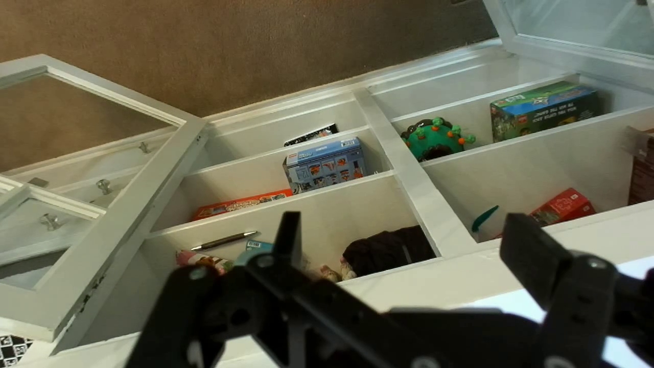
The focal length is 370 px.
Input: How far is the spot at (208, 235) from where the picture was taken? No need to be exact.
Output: About 74 cm.
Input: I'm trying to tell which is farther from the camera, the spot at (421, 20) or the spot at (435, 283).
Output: The spot at (421, 20).
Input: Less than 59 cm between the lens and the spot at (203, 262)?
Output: No.
